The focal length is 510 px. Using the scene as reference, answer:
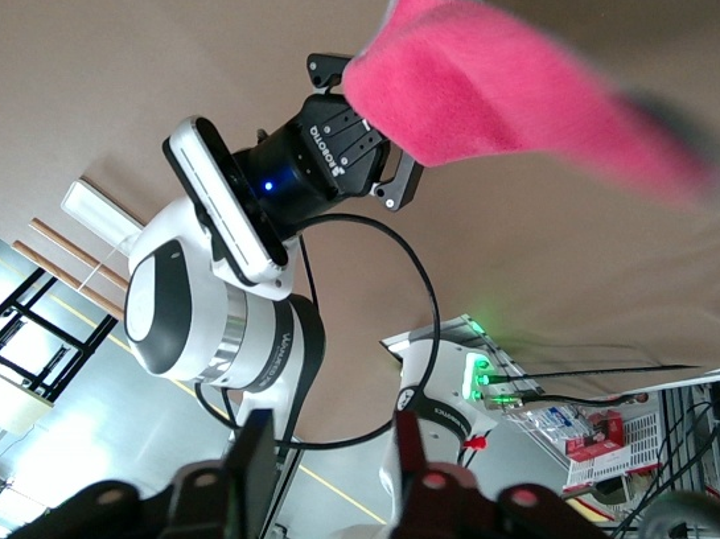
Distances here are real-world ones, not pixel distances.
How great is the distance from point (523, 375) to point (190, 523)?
33.22 inches

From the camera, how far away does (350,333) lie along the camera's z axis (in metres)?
0.944

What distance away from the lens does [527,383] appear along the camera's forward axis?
2.915ft

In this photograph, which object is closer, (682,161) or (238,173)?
(682,161)

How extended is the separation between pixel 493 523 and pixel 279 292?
0.910 feet

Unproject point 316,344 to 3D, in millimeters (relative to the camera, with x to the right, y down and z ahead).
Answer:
(-37, 63, 436)

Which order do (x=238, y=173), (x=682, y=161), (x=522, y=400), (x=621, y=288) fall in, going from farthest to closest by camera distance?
(x=522, y=400)
(x=621, y=288)
(x=238, y=173)
(x=682, y=161)

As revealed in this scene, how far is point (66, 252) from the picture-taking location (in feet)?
3.420

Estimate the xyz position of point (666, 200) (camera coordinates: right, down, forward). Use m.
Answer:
(0.340, -0.077, 0.556)

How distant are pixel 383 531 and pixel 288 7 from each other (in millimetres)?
597

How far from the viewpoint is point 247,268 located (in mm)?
348

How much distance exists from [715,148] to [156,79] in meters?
0.655

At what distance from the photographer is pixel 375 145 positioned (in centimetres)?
33.7

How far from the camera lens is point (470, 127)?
27.6cm

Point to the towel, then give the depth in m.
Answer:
[498,93], 0.255 m

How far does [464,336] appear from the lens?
84.7cm

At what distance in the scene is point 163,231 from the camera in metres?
0.381

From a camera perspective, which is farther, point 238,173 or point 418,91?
point 238,173
